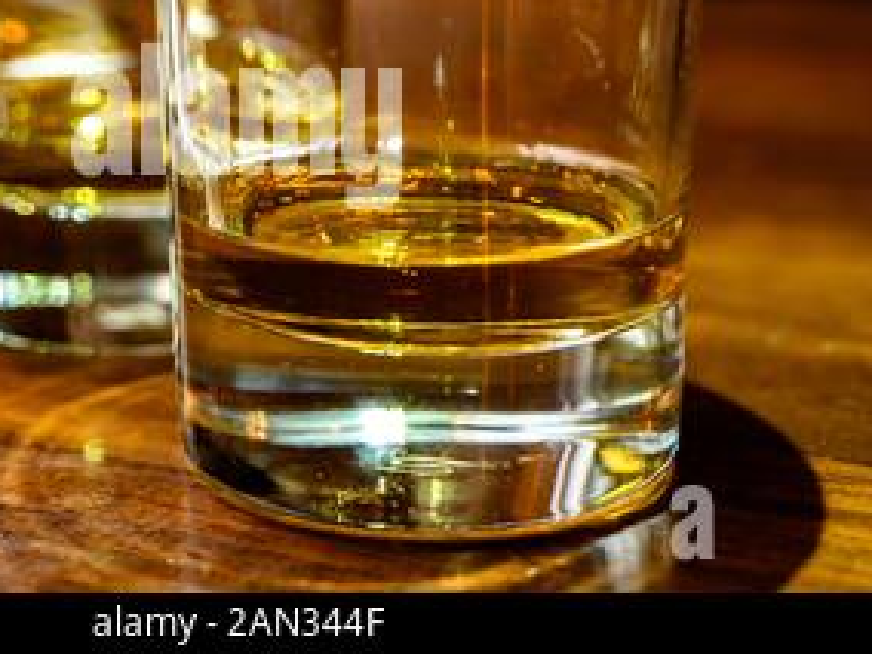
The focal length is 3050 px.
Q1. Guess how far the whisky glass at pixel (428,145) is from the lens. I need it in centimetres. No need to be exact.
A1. 42 centimetres

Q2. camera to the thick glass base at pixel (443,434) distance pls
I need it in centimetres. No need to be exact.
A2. 40 centimetres

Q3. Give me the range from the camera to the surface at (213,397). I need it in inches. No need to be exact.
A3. 17 inches

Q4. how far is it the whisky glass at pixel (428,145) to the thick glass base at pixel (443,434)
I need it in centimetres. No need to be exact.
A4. 4 centimetres

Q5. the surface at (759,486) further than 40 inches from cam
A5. nope

